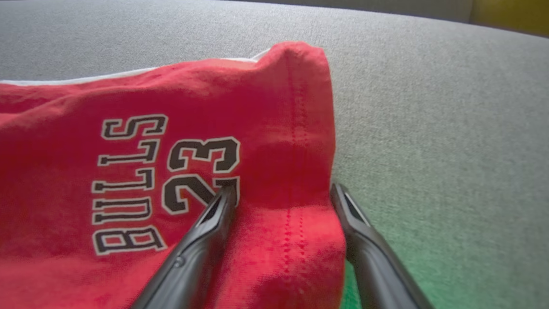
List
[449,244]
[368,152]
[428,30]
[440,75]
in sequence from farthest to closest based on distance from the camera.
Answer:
[428,30], [440,75], [368,152], [449,244]

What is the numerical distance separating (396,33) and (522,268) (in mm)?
158

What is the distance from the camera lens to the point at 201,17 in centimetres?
21.5

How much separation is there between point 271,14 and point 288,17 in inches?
0.62

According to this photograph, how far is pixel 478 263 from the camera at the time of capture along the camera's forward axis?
0.289 feet

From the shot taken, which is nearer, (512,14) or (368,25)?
(368,25)

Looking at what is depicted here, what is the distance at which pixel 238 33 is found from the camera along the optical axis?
196 mm

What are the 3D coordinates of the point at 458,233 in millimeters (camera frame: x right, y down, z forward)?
(78, 33, 95)

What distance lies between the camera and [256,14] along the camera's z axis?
20.6 cm

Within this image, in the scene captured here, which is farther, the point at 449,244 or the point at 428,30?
the point at 428,30

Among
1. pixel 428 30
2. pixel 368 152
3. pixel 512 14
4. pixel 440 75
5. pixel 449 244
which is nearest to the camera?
pixel 449 244

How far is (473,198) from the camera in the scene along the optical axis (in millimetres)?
102

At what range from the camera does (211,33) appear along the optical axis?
20.1 cm

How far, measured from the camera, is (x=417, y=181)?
109 millimetres

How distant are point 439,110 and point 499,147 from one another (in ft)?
0.109

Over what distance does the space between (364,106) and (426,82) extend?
0.043 metres

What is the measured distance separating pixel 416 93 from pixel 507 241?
0.283 feet

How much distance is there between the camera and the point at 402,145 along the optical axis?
0.394ft

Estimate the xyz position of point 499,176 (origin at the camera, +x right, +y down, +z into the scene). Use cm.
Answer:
(10.5, 1.0, 10.5)

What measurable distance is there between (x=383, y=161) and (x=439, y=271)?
53 millimetres

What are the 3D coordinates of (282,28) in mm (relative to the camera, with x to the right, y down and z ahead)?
(6, -98, 191)

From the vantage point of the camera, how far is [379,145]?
12.2 centimetres
